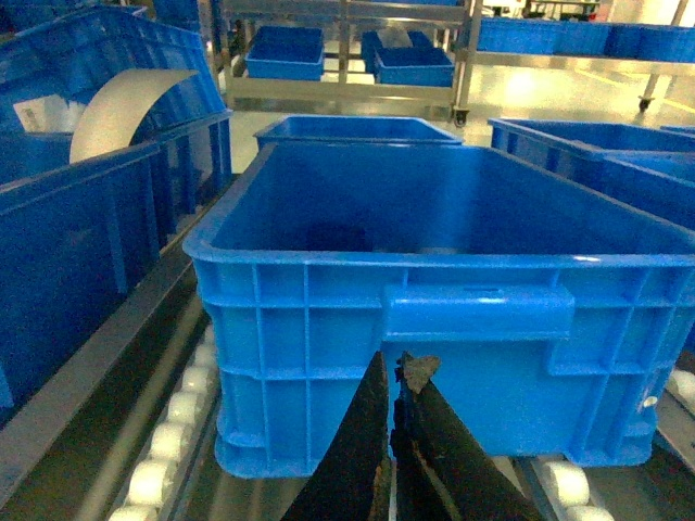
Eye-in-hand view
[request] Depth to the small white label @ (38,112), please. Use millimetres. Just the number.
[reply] 605
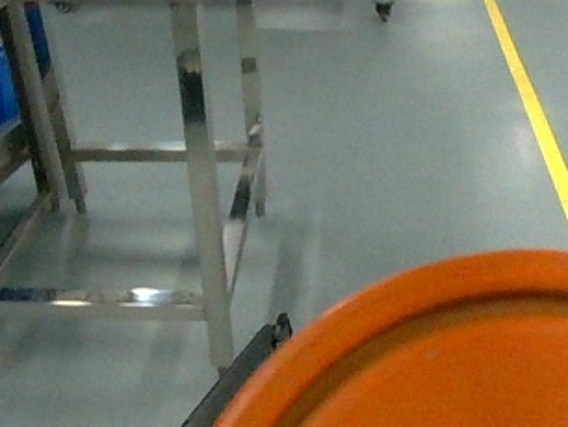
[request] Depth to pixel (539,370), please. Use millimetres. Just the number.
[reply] 91
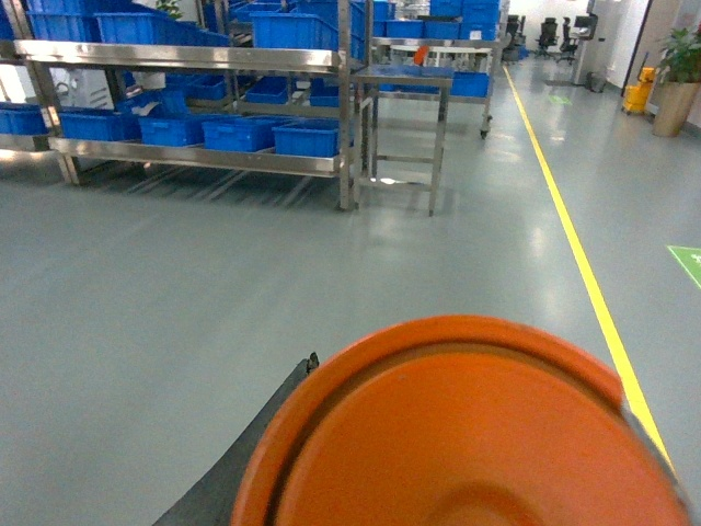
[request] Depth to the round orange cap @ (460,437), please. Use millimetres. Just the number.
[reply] 89
